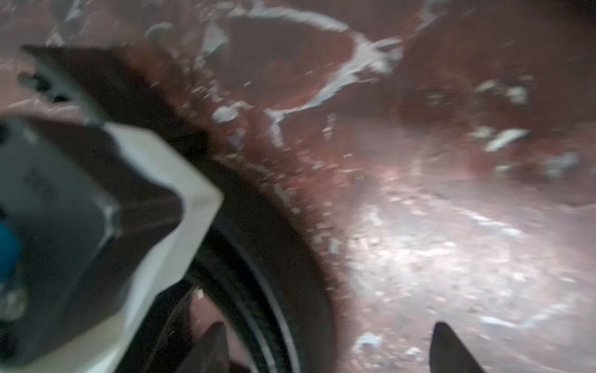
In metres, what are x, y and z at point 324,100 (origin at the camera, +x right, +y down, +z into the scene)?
(0.011, -0.033, 0.150)

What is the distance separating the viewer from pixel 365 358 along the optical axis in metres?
0.18

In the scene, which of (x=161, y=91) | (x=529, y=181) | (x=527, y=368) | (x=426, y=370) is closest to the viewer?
(x=529, y=181)

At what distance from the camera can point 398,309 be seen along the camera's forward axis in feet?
0.54

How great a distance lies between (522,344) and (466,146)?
74mm

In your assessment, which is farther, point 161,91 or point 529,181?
point 161,91

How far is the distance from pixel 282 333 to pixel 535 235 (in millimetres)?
101

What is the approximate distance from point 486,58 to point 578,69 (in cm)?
2.7

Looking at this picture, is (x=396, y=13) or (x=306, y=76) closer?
(x=396, y=13)

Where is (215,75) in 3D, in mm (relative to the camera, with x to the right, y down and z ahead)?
(-37, -48, 172)

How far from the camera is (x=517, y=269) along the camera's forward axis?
0.448ft

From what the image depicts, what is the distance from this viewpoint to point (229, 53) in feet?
0.54

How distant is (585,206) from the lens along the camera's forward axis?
11.9 cm

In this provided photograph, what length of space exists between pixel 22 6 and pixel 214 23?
13.9cm

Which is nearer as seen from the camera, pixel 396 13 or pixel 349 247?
pixel 396 13

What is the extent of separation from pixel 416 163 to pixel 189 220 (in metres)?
0.09

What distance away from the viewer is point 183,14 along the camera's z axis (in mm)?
169

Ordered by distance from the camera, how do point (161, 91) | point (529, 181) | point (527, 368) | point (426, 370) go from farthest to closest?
point (161, 91), point (426, 370), point (527, 368), point (529, 181)

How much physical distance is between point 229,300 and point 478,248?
0.10m

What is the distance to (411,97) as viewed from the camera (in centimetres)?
13.4

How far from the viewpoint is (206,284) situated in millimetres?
158

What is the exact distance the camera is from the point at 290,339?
156 mm

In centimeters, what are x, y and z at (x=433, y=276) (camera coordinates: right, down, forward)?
(5.5, 3.3, 15.3)
